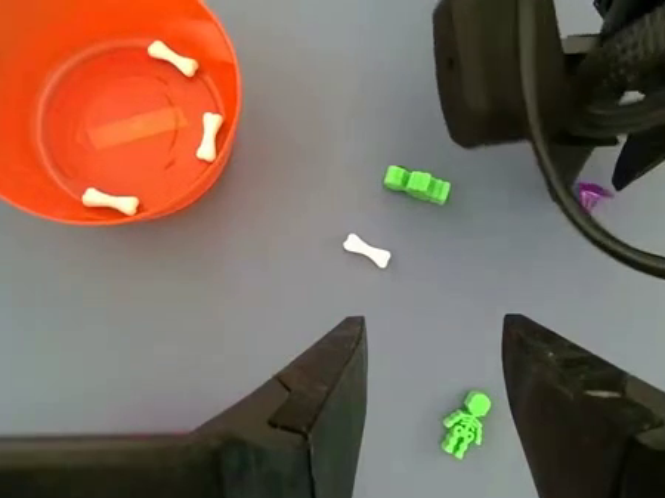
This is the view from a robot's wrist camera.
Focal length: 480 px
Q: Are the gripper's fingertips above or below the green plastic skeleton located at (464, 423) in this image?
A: above
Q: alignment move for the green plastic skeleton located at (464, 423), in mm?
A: 28 right / 107 down
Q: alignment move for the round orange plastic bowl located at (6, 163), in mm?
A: 178 left / 23 up
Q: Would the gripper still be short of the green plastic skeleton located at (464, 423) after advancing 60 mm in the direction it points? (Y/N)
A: Y
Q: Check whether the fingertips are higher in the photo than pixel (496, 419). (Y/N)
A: Y
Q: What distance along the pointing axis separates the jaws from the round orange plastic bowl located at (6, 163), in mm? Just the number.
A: 115
